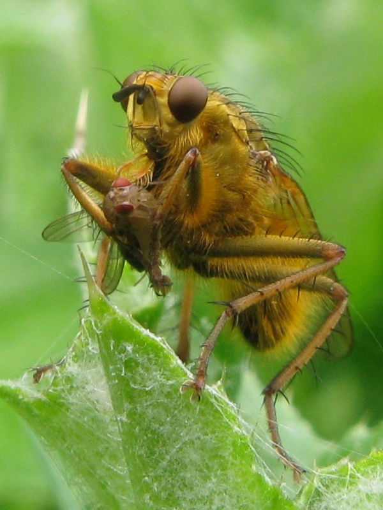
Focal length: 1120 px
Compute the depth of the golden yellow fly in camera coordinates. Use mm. Estimated at 34 millimetres.
